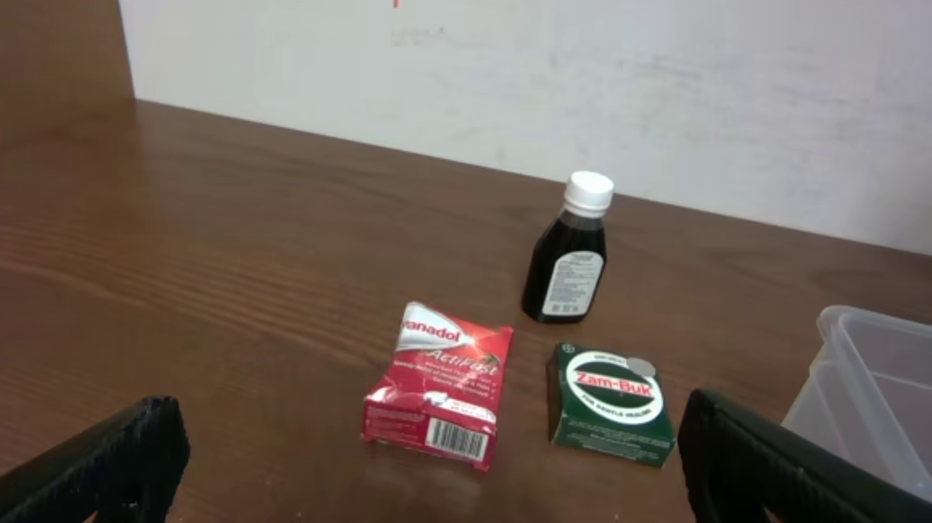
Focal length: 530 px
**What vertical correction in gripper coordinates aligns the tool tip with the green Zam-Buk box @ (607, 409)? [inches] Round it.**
It's 6 in down in the gripper's frame.

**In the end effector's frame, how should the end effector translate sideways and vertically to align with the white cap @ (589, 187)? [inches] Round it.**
It's 4 in right and 2 in down in the gripper's frame.

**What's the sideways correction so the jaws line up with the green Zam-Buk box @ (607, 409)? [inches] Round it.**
4 in right, more or less.

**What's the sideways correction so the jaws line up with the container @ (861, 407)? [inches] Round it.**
7 in right, more or less.

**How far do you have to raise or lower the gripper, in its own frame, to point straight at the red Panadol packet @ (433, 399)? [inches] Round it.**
Shift 5 in down.

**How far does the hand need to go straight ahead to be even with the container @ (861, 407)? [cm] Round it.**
Close to 9 cm.

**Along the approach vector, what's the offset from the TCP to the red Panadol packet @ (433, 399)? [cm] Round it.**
13 cm more.

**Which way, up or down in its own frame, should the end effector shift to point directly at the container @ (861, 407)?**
For pointing at the container @ (861, 407), the required vertical shift in the gripper's frame is down.

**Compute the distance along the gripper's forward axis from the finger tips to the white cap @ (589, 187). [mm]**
Approx. 244 mm.

